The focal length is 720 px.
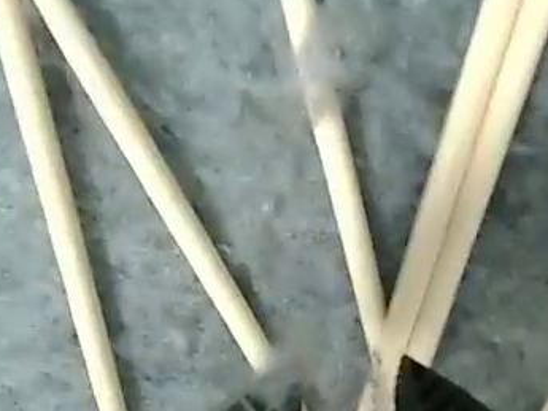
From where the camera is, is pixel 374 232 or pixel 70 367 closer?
pixel 374 232

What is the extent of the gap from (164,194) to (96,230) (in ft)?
0.07

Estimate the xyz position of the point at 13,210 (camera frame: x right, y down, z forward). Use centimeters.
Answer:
(-5.1, 0.1, 14.8)

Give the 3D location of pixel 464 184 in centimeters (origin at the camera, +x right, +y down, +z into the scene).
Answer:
(3.4, -0.4, 12.8)

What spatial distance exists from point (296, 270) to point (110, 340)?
0.148 feet

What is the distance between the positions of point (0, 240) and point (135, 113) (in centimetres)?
4.2

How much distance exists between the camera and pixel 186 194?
14.1 cm

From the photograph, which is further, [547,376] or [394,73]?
[547,376]

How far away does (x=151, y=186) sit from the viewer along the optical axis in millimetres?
136

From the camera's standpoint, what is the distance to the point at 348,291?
145 millimetres

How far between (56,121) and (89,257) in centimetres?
2.8

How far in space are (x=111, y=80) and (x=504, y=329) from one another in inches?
3.52

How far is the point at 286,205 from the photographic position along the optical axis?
5.48 inches

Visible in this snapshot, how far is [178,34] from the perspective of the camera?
12.9cm

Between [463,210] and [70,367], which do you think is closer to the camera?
[463,210]

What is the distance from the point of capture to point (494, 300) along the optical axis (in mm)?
140

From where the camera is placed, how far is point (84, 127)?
139 millimetres

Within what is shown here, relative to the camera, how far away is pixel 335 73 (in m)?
0.13

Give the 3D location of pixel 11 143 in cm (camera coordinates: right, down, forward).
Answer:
(-4.8, -1.1, 14.2)

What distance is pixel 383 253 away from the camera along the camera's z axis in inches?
5.51

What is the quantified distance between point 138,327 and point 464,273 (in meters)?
0.07
